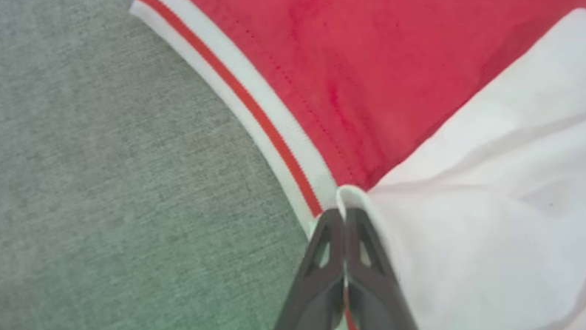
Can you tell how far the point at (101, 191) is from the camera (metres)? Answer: about 0.143 metres
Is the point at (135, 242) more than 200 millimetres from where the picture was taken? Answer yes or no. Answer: no
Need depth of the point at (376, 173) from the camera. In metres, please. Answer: about 0.127 metres
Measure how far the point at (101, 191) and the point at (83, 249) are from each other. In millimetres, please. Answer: about 21 millimetres
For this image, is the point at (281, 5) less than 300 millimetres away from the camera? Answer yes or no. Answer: yes
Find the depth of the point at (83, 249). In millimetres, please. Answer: about 139 millimetres
